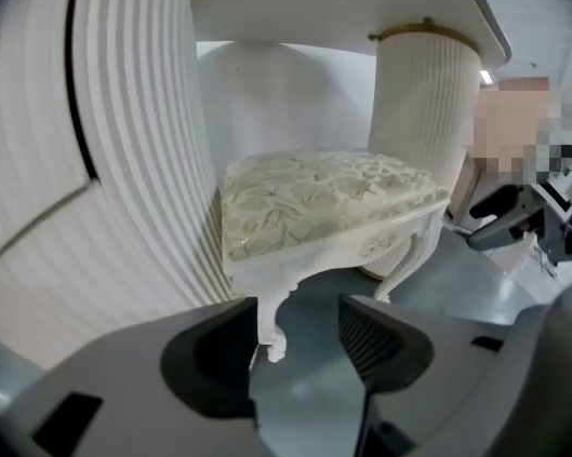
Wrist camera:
**how far away is point (369,82) from the camera in this shot**
0.41 metres

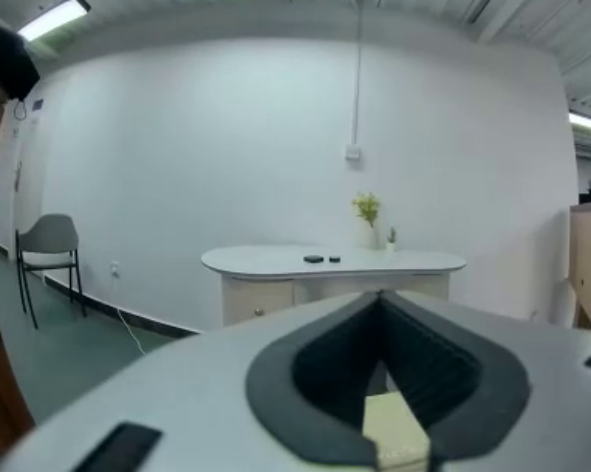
**how far away is the dressing table at (333,262) from the camera in this shot**
1.06 metres

